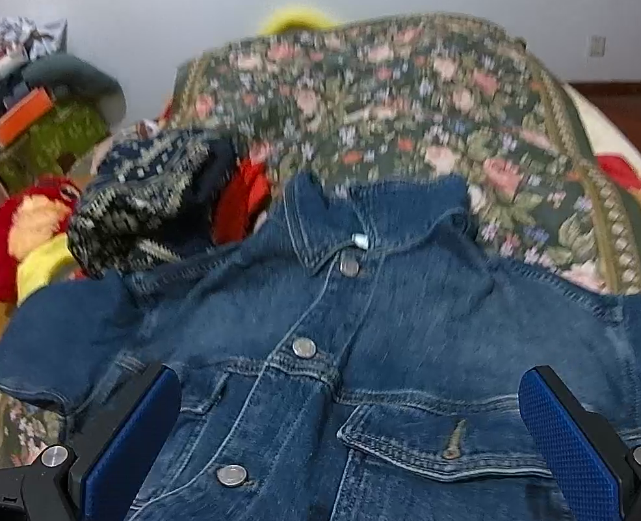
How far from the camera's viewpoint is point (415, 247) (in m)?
0.324

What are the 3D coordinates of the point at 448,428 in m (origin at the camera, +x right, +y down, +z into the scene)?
(0.067, 0.090, 0.192)

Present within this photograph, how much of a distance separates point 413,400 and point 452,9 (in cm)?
149.4

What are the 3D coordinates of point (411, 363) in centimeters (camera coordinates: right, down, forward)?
(5.9, 6.7, 24.9)

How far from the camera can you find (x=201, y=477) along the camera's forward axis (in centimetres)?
19.6

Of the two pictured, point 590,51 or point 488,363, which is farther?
point 590,51

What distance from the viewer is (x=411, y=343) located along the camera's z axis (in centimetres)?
26.3

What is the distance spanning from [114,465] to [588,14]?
183.1 cm

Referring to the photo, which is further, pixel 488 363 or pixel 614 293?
pixel 614 293

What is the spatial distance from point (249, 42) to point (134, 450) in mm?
847

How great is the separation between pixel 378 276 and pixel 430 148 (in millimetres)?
191

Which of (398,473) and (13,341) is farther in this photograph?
(13,341)

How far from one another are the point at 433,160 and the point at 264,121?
0.352 metres

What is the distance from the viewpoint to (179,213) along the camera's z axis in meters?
0.380

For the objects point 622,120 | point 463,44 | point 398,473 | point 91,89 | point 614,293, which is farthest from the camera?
point 91,89

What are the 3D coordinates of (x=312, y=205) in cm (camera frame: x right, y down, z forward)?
(-0.8, -5.1, 37.3)

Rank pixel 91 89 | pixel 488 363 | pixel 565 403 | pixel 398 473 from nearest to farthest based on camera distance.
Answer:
pixel 565 403, pixel 398 473, pixel 488 363, pixel 91 89

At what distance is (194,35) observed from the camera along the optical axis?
4.454 ft

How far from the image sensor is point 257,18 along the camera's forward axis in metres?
1.311

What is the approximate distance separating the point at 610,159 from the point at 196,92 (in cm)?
70.5

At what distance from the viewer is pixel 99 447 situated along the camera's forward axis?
69mm

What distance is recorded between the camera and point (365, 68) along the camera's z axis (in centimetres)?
64.9

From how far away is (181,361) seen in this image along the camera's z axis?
1.056 feet
